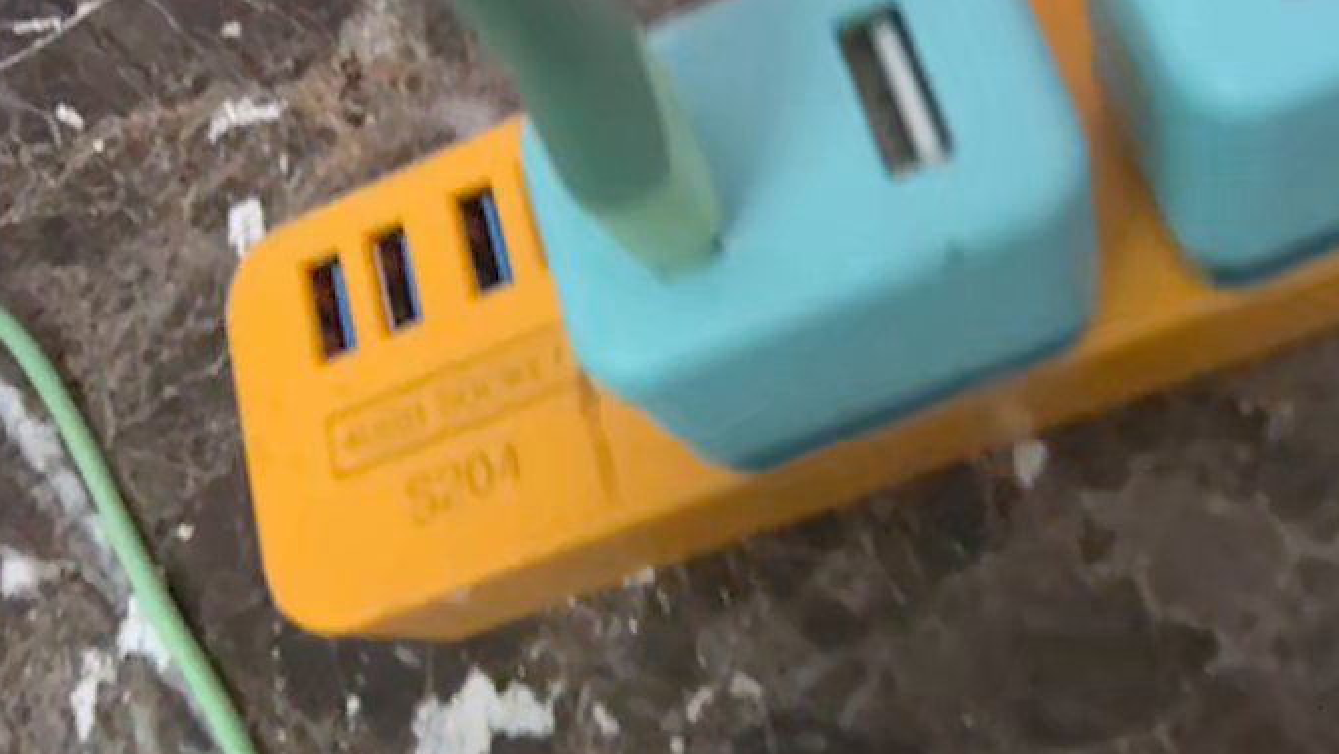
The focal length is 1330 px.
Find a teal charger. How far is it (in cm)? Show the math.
Pixel: (877, 100)
Endpoints: (566, 319), (1066, 91)
Span in the image = √((1066 − 566)² + (319 − 91)²) = 550 px
Actual span ≈ 3.9 cm
Depth = focal length × actual span / span in the image = 1330 × 3.9 / 550 = 9.4 cm
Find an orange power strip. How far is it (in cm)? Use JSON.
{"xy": [455, 489], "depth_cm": 15.3}
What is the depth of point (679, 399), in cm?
10.5
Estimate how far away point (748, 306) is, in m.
0.097
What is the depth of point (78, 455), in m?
0.208
